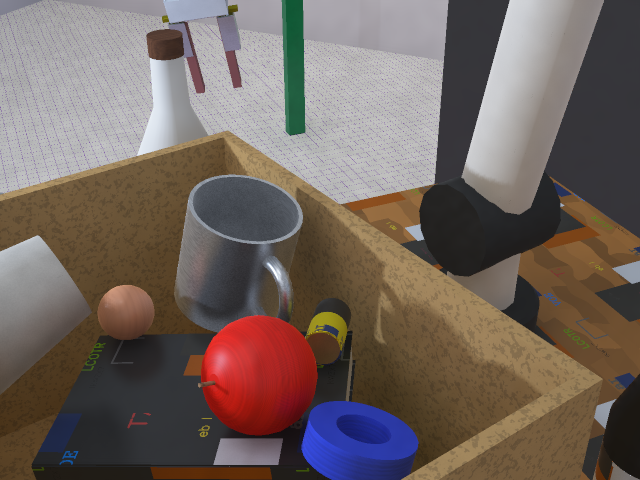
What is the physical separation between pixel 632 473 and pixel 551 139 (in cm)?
29.1

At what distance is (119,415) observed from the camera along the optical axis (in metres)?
0.524

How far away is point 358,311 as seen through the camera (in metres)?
0.608

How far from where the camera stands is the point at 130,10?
4243 mm

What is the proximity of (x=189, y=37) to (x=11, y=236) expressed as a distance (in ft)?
1.811

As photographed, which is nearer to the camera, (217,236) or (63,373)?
(217,236)

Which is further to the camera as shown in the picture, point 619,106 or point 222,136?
point 619,106

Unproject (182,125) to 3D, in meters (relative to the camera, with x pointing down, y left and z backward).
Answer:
(-0.099, 0.119, -0.709)

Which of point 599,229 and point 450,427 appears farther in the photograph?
point 599,229

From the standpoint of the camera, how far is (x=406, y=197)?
1.065m

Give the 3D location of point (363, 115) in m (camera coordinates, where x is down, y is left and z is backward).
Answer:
(-0.470, -0.164, -3.085)

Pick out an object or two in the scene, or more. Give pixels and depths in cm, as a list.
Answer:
- mug (232,265): 56.2 cm
- battery (328,330): 53.1 cm

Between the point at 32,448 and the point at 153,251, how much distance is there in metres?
0.194

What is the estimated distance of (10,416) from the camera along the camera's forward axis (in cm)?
69.8

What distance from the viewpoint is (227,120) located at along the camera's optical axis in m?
3.053

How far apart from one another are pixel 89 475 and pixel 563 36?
0.455m

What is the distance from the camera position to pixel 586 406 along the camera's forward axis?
441mm

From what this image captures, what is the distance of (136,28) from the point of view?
4.014 m
